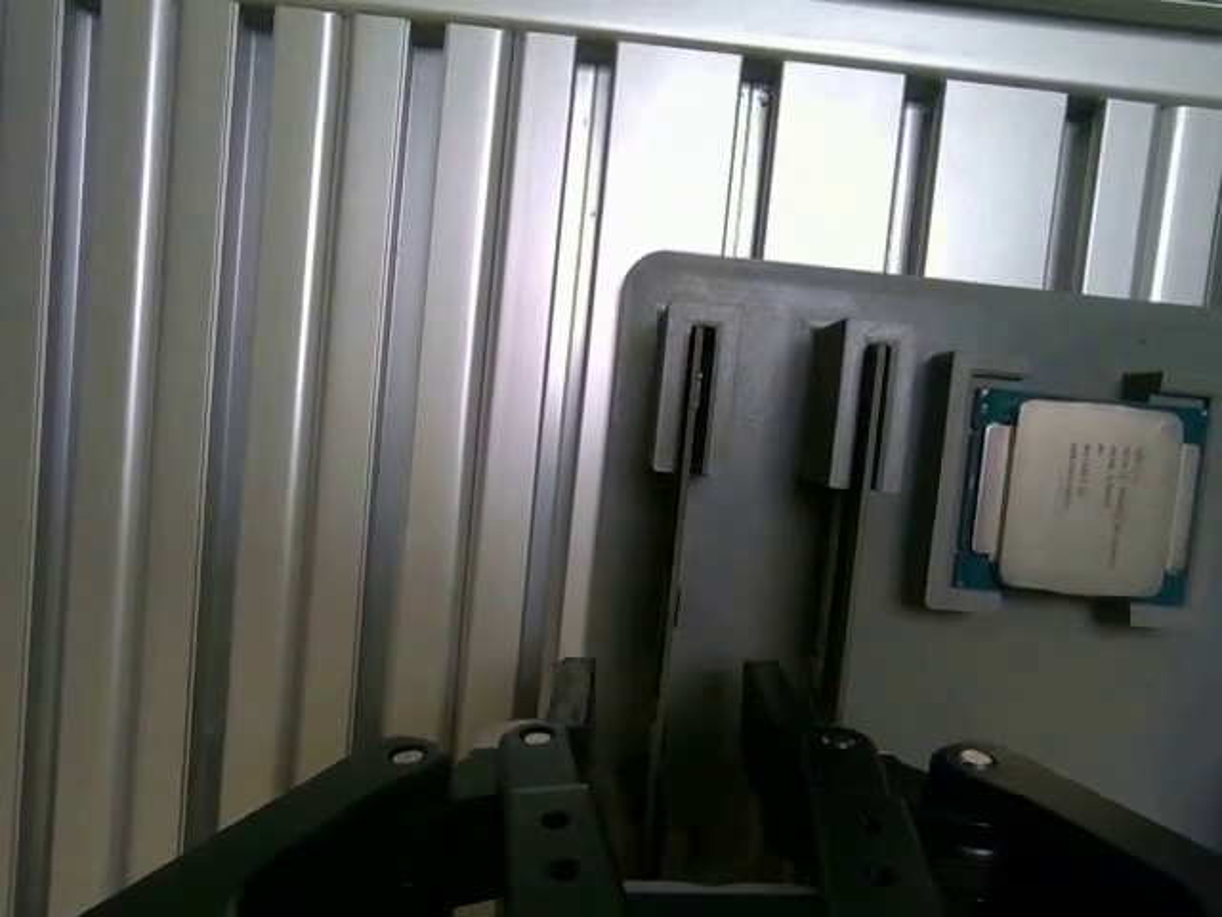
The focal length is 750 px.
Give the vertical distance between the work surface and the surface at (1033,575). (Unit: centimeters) Its height is 2.2 cm.
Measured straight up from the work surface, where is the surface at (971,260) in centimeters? Its height is 0.0 cm.
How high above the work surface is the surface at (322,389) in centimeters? Its height is 0.0 cm.
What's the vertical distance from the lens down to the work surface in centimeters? The camera is at 18.3 cm.
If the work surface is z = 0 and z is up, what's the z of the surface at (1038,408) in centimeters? It's 2.2 cm up.
